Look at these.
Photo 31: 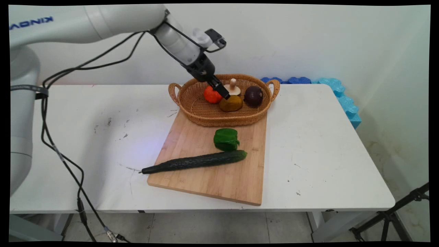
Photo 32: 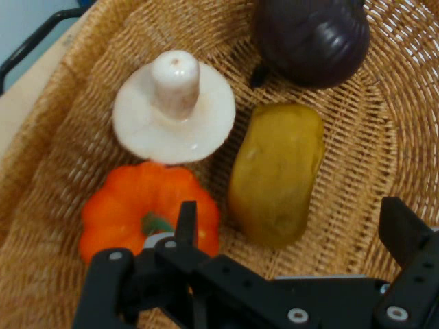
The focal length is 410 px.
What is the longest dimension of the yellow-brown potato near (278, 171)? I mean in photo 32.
91 mm
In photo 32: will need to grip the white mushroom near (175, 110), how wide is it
78 mm
